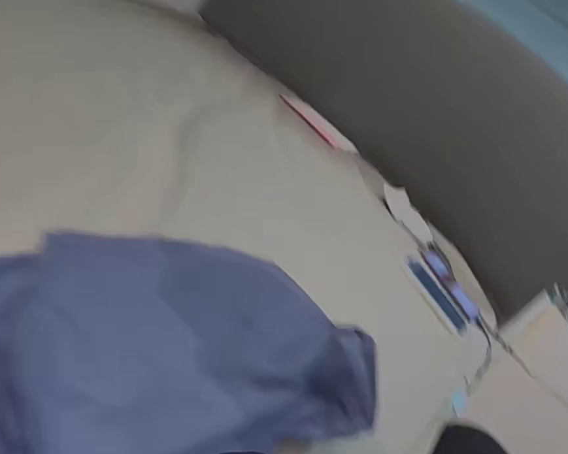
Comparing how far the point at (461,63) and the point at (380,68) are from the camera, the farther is the point at (380,68).
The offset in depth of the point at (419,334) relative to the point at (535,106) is -22 centimetres.
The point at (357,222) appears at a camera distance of 62 centimetres.
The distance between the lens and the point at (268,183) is 52 centimetres.
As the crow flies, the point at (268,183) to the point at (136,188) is 23 centimetres.
